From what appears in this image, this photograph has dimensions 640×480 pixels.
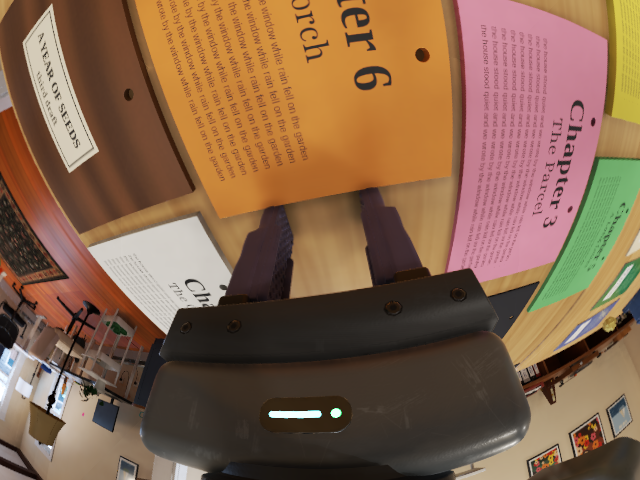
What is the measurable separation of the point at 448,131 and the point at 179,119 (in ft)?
0.457

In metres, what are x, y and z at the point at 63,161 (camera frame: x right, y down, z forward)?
(-0.188, -0.057, 0.110)

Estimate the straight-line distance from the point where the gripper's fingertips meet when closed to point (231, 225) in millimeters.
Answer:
61

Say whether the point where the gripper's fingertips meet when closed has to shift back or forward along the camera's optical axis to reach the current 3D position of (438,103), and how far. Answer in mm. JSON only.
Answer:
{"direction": "back", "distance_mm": 50}

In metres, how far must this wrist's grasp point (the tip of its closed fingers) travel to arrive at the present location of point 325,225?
0.011

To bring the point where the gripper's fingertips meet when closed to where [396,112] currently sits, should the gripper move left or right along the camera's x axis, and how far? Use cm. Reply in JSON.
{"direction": "right", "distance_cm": 3.4}

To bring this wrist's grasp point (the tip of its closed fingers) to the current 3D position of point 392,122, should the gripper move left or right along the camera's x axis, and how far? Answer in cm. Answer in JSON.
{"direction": "right", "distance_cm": 3.3}

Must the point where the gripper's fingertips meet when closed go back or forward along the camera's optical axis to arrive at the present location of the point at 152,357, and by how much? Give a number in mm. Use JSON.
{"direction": "forward", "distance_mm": 1765}

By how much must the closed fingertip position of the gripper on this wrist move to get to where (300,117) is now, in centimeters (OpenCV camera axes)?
(-1.2, -4.1, -4.3)

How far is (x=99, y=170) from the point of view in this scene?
120mm

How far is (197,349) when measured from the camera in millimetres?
60

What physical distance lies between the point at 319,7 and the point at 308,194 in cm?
9.7

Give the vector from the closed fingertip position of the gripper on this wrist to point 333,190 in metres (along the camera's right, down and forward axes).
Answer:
(0.005, -0.010, -0.017)

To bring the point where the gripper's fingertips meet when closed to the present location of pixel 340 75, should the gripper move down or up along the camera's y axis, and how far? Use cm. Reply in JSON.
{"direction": "up", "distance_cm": 5.7}

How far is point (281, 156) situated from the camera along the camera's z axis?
12.3 centimetres

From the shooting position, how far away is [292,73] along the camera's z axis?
9.6 cm

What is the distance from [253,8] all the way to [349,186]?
0.339 ft

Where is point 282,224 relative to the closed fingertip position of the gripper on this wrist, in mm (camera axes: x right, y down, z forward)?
(-24, 8, -12)

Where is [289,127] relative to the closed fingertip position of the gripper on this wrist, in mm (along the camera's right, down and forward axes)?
(-17, -38, -39)

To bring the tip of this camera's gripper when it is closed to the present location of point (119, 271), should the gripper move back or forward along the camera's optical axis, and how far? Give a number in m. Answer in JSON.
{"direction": "forward", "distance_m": 0.029}
